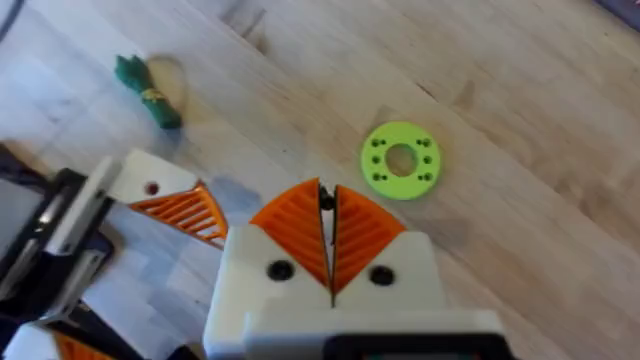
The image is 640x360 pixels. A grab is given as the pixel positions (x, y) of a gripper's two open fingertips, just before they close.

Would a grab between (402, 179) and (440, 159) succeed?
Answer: No

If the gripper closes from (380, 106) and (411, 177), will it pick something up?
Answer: No

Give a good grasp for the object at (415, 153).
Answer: [[381, 202], [440, 151]]

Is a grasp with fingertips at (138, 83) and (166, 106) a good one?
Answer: No

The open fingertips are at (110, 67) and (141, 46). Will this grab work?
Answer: No

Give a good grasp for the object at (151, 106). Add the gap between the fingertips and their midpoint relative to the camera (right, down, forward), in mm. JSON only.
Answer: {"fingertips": [[136, 105], [167, 84]], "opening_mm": 44, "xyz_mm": [-203, -95, 432]}

